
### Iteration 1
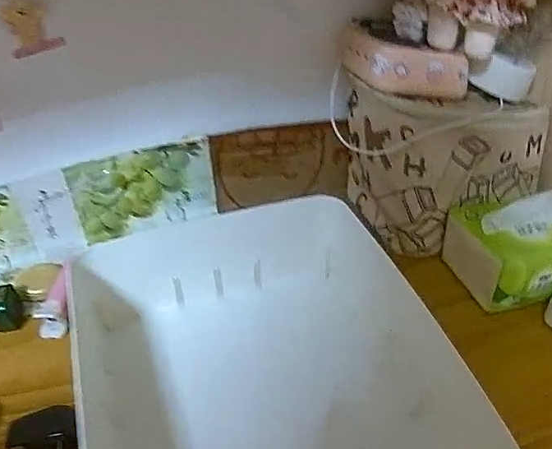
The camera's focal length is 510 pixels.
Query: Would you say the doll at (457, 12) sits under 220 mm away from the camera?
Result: No

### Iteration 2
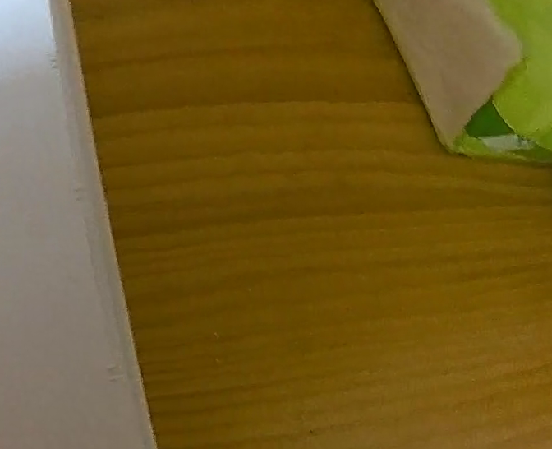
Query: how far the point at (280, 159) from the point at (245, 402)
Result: 107 mm
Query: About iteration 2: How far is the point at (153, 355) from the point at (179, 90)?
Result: 125 mm

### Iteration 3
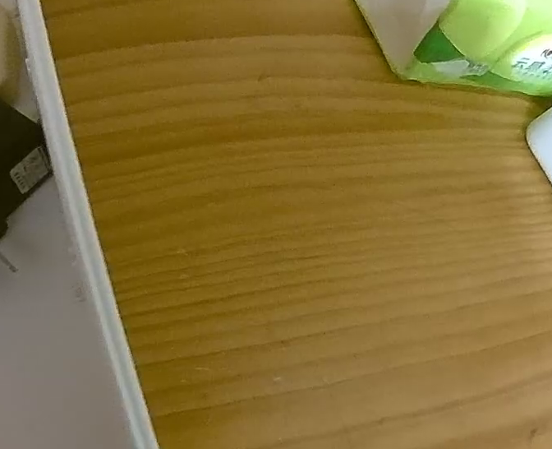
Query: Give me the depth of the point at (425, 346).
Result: 203 mm
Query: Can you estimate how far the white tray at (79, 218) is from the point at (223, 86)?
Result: 146 mm
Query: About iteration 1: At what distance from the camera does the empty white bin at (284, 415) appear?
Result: 427 mm

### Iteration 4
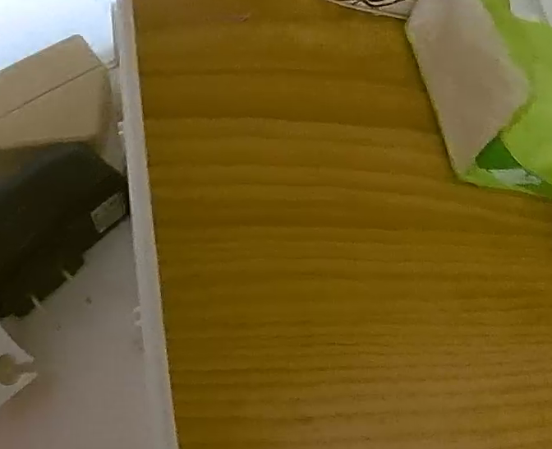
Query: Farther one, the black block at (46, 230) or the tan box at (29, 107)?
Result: The tan box
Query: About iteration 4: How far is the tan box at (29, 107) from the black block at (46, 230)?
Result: 57 mm
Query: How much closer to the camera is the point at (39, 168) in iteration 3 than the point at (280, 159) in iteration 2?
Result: 70 mm
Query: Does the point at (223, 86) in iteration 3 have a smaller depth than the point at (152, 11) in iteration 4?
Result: Yes
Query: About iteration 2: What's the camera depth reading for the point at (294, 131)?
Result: 239 mm
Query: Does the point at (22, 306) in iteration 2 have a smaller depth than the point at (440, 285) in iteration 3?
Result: Yes
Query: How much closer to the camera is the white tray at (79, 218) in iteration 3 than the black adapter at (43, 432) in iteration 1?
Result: 284 mm
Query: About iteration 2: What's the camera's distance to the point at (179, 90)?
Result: 237 mm
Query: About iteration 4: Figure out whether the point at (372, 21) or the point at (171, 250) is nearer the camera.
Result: The point at (171, 250)
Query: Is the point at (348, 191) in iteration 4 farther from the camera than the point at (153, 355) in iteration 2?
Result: Yes
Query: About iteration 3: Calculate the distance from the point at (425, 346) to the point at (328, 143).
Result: 94 mm
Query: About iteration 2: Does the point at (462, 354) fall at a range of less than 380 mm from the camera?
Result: Yes
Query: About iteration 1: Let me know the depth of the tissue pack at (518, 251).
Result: 508 mm
